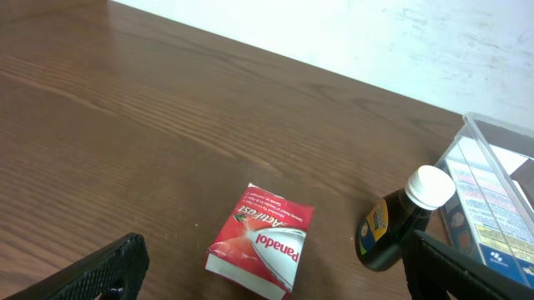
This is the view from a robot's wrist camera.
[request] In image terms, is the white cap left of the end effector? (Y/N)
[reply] N
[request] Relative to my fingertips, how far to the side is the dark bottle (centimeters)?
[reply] right by 10.8 cm
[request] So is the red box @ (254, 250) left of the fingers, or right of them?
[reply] left
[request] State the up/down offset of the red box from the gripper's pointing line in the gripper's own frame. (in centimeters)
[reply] down by 9.6 cm
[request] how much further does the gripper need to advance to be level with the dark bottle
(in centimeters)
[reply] 10.6 cm
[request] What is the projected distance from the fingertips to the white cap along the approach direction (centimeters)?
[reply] 9.9 cm
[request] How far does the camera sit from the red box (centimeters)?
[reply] 21.7 cm
